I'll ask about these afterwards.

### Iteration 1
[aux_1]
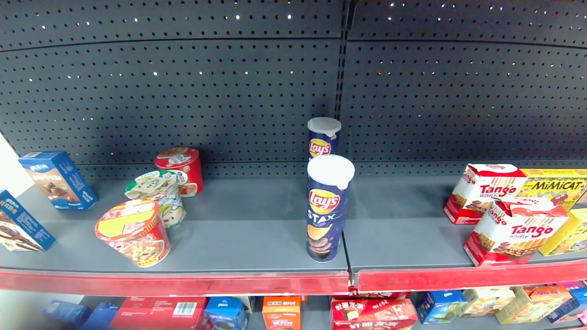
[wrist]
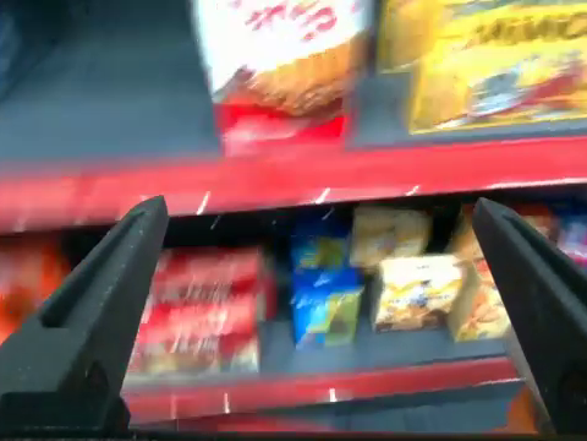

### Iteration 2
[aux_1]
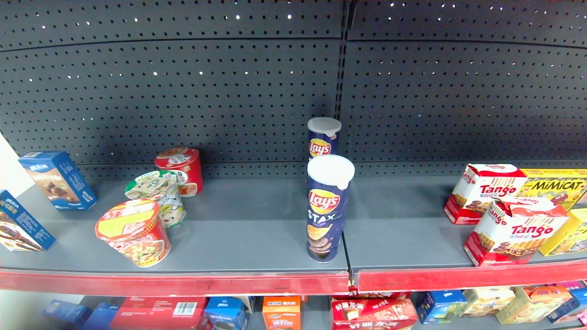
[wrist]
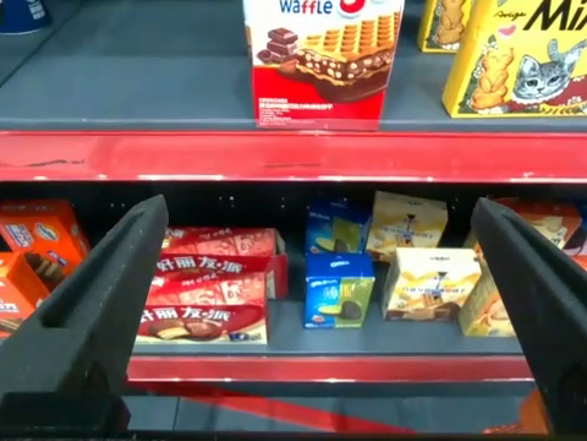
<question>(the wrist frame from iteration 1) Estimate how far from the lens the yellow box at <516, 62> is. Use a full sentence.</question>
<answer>In camera coordinates, the yellow box at <516, 62> has a depth of 0.310 m.</answer>
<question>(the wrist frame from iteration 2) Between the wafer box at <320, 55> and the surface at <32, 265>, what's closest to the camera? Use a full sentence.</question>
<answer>Measured from the camera, the closer of the wafer box at <320, 55> and the surface at <32, 265> is the wafer box at <320, 55>.</answer>
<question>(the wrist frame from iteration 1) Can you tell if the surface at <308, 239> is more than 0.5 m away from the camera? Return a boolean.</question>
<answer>true</answer>
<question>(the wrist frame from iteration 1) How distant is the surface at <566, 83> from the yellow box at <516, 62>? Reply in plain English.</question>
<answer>Straight-line distance, the yellow box at <516, 62> to the surface at <566, 83>: 0.056 m.</answer>
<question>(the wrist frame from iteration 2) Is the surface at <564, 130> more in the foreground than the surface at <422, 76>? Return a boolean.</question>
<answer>true</answer>
